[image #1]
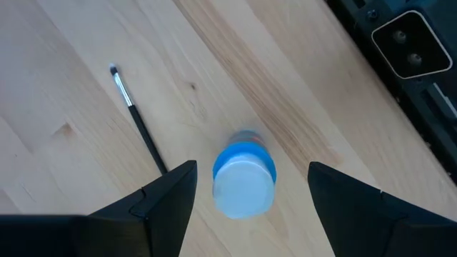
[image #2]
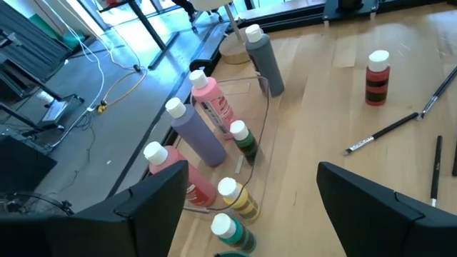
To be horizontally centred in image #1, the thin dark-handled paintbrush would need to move right.
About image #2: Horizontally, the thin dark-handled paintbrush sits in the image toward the right.
